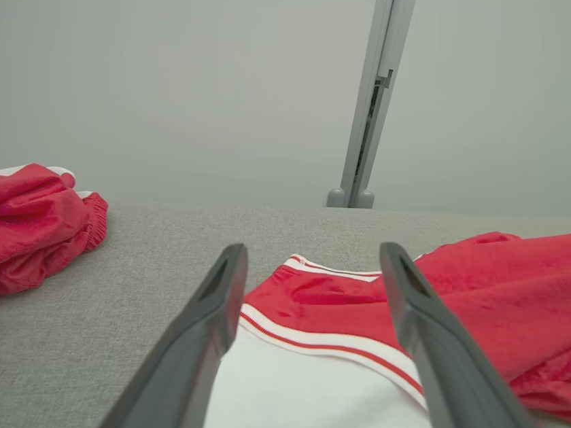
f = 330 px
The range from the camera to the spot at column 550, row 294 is 0.192 metres.
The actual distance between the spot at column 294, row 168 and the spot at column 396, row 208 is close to 0.279 metres.
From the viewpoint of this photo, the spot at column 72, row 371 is 0.209 metres away.
